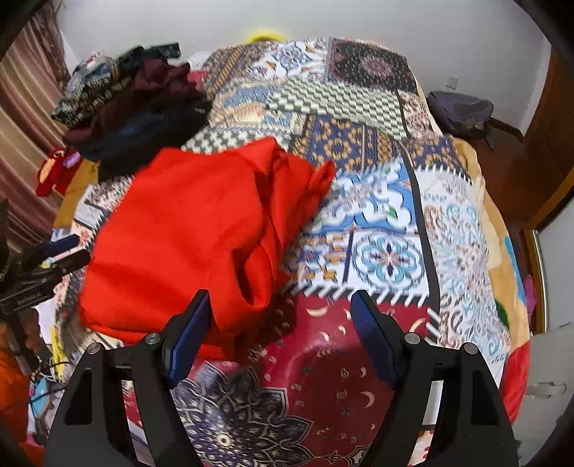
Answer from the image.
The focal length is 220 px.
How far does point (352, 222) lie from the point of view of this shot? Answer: That's 205 millimetres.
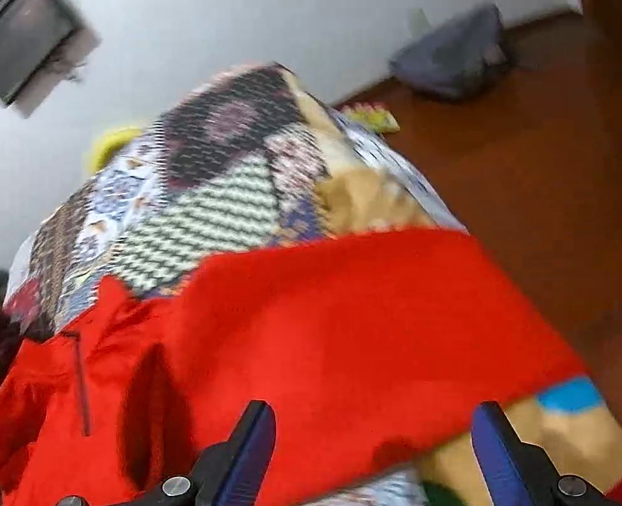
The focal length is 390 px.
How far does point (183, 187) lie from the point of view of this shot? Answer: That's 588 millimetres.
